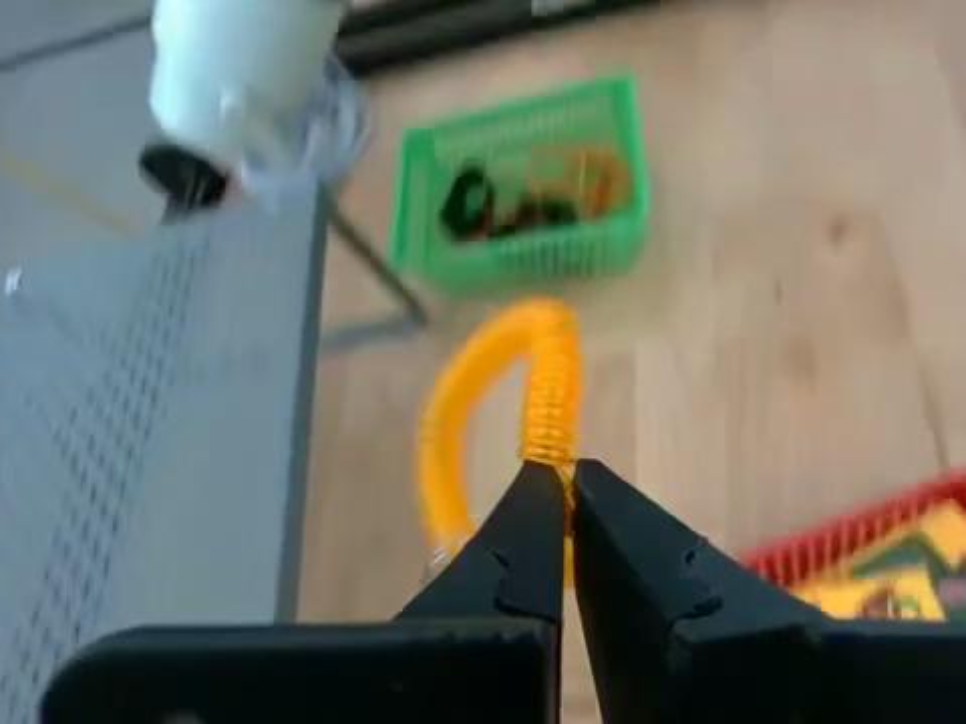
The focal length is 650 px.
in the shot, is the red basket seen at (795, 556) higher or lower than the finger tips lower
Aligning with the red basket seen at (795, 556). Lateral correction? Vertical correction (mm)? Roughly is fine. 105 right, 103 down
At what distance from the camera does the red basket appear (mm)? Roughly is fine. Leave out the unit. 258
